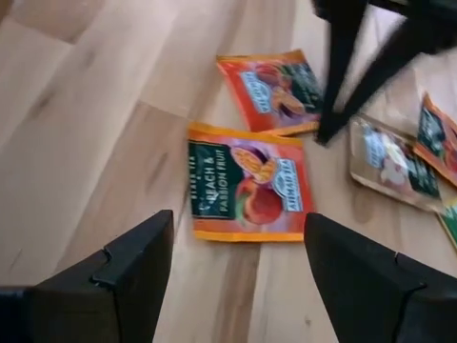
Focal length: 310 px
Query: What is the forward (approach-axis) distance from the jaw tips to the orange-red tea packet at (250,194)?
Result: about 2.1 inches
